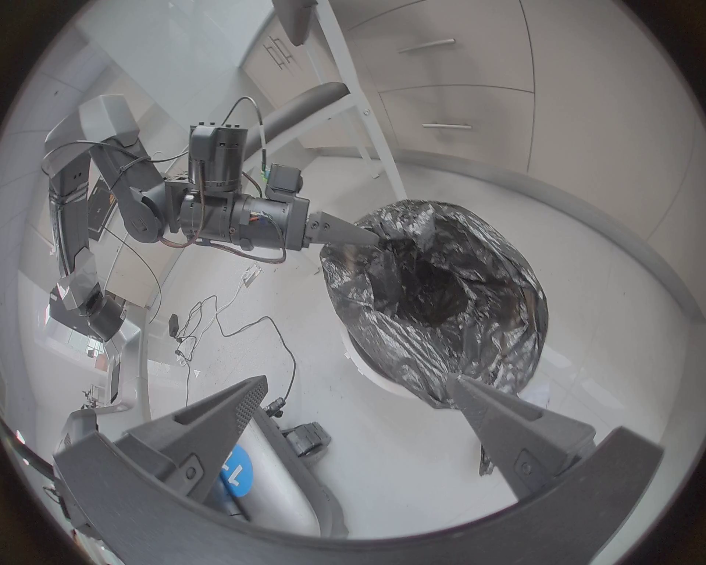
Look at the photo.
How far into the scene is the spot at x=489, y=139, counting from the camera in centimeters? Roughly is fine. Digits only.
36
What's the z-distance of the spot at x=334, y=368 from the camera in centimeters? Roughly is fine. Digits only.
49
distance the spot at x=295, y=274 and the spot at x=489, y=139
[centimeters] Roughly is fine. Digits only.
77
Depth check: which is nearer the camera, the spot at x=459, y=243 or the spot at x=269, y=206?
spot at x=269, y=206
